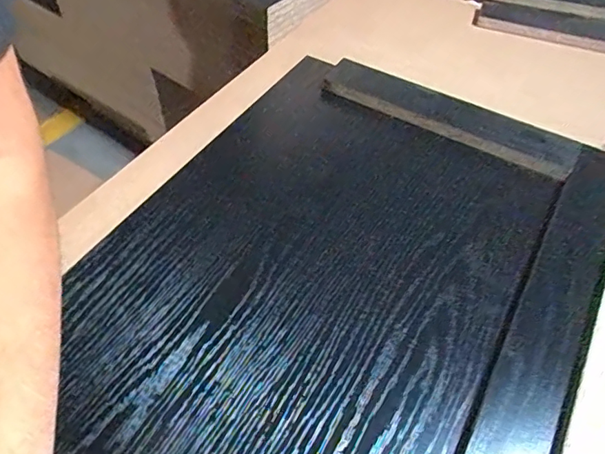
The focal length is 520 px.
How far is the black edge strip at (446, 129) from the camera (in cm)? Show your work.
Endpoints: (323, 86), (567, 176)
True size ≈ 29.0 cm
Size in pixels = √((567 - 323)² + (176 - 86)²) = 260 px
Depth = focal length × true size / size in pixels = 520 × 29.0 / 260 = 58.0 cm
